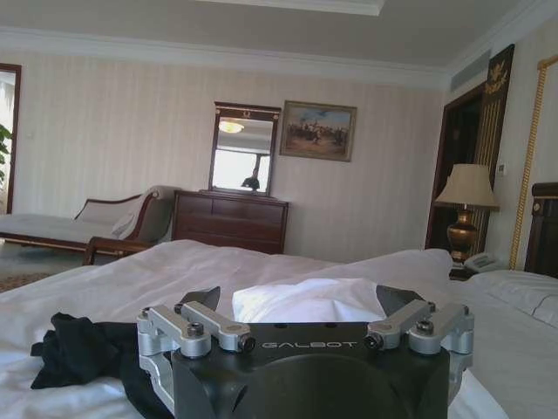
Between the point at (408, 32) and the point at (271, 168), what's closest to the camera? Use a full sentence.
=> When the point at (408, 32) and the point at (271, 168) are compared by distance to the camera, the closer is the point at (408, 32).
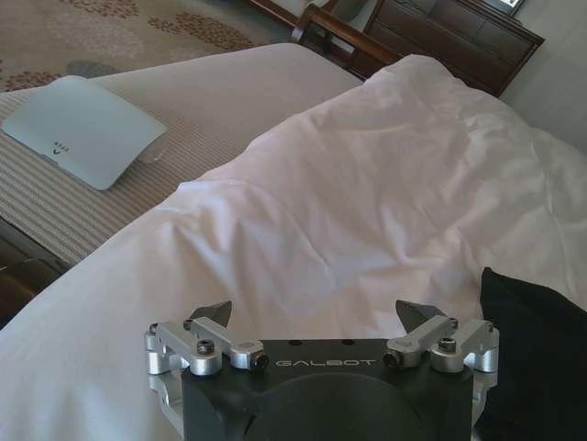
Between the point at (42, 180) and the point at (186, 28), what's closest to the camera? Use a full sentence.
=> When the point at (42, 180) and the point at (186, 28) are compared by distance to the camera, the closer is the point at (42, 180).
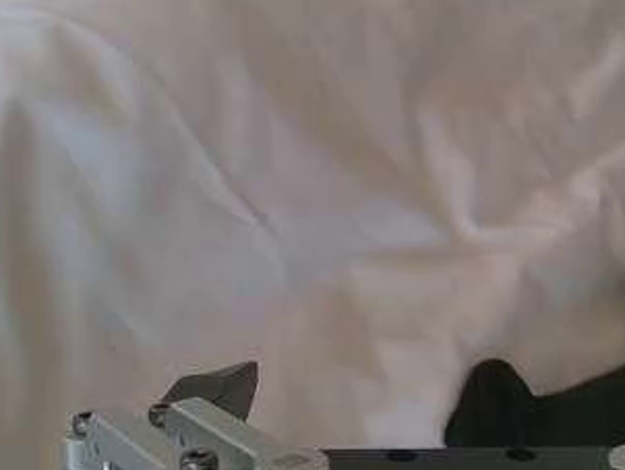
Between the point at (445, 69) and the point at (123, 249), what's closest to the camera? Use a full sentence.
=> When the point at (445, 69) and the point at (123, 249) are compared by distance to the camera, the closer is the point at (123, 249).
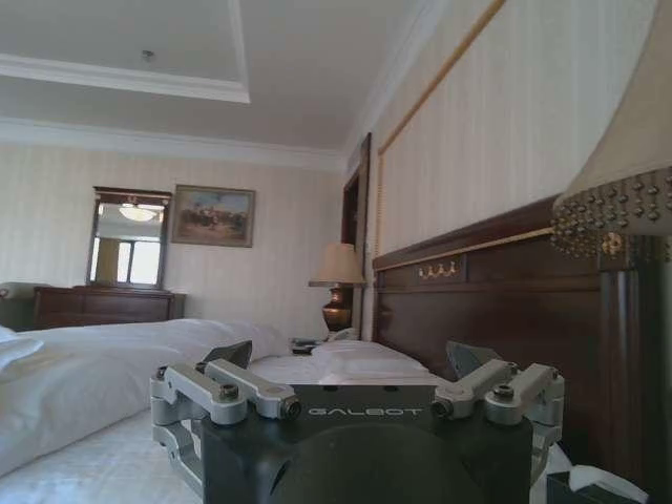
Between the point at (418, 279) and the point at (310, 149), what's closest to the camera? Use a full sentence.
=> When the point at (418, 279) and the point at (310, 149) are compared by distance to the camera, the closer is the point at (418, 279).
